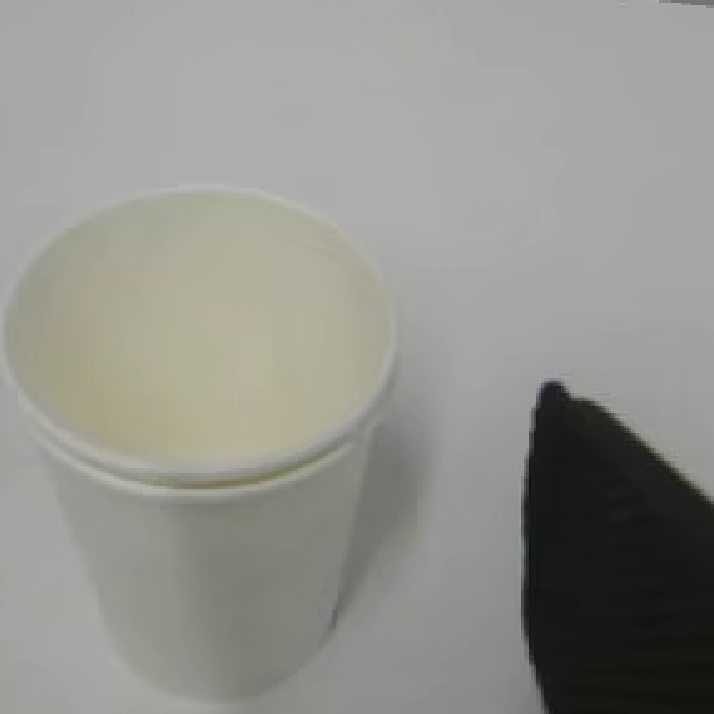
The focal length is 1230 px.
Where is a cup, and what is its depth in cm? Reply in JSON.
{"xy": [199, 341], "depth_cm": 29.1}
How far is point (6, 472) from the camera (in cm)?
30.7
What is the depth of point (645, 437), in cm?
31.5
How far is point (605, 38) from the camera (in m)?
0.455
